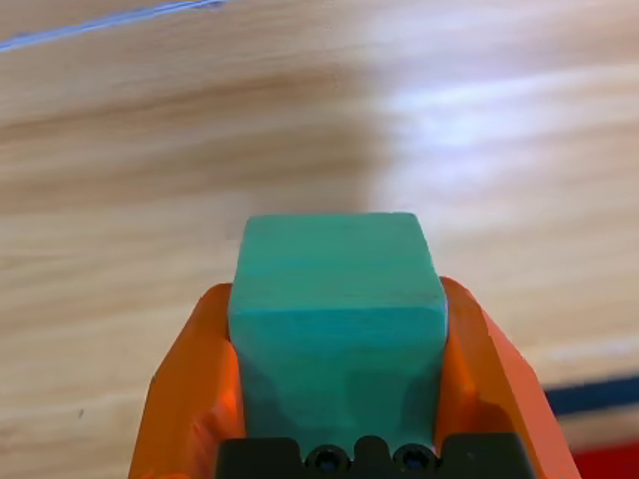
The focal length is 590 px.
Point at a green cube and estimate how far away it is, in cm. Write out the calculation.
Position in the image: (338, 306)
Opposite edges: (232, 336), (447, 330)
Size in pixels = √((447 − 232)² + (336 − 330)²) = 215 px
Physical size ≈ 4.0 cm
Depth = focal length × physical size ÷ size in pixels = 590 × 4.0 ÷ 215 = 11.0 cm
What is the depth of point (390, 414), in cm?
12.0
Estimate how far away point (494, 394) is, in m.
0.095
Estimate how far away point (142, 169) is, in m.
0.178
